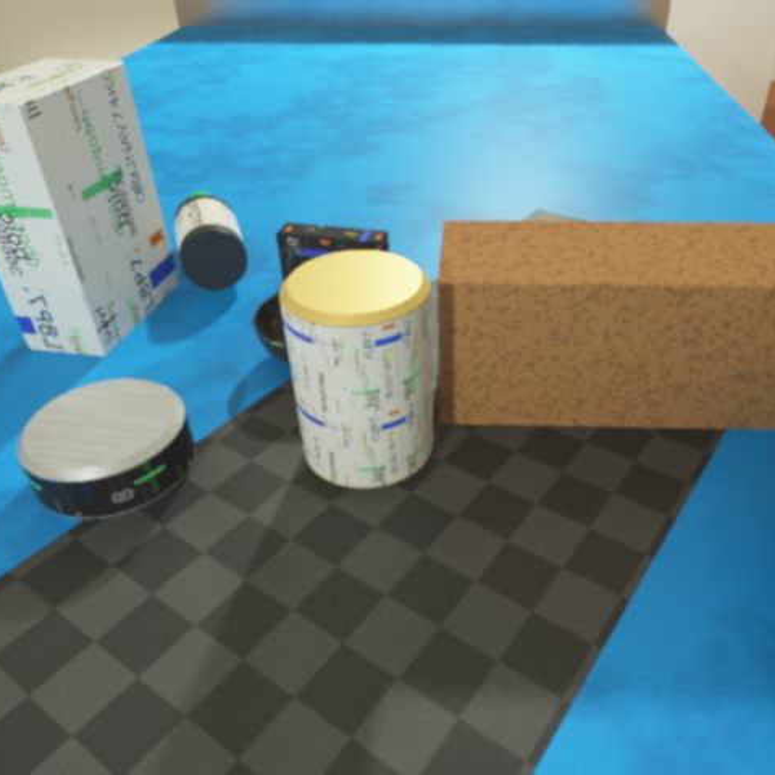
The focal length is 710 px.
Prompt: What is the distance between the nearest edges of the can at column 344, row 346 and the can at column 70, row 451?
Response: ~6 centimeters

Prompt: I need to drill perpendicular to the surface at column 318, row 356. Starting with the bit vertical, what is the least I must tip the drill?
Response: ~90°

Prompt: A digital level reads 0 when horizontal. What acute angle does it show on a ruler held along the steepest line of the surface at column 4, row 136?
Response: ~90°

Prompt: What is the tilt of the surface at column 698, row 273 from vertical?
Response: ~90°

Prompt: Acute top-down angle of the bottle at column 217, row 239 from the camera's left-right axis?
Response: ~73°

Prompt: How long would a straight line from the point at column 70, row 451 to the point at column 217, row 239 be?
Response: ~24 centimeters

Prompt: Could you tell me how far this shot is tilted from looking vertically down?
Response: ~54°

